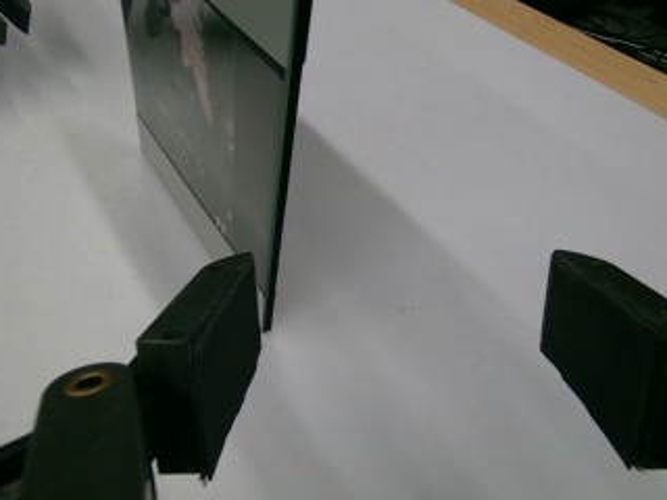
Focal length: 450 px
Could you estimate how far pixel (417, 165) is from the camera (centimeters)?
Answer:
28.7 cm.
For this photo, is pixel (359, 40) or pixel (180, 128) closer to the camera?
Answer:
Pixel (180, 128).
What's the spatial distance between pixel (180, 128) and pixel (424, 32) (centimeters)?
Answer:
25.4 cm.
Does the camera see pixel (11, 342) from a shorter distance than pixel (144, 180)?
Answer:
Yes.
Where along the depth axis is pixel (267, 86), counting from the camera (centimeters)?
Answer:
14.1 cm.
Pixel (359, 40) and pixel (267, 86): distance (centimeters)?
Answer:
26.7 cm.
How far does pixel (424, 32) lie from the point of view of this shot (centimeters)?
Answer:
38.3 cm.
In three-dimensional space, how far apart are pixel (11, 342) and pixel (144, 180) (centimeters)?
Answer:
11.2 cm.
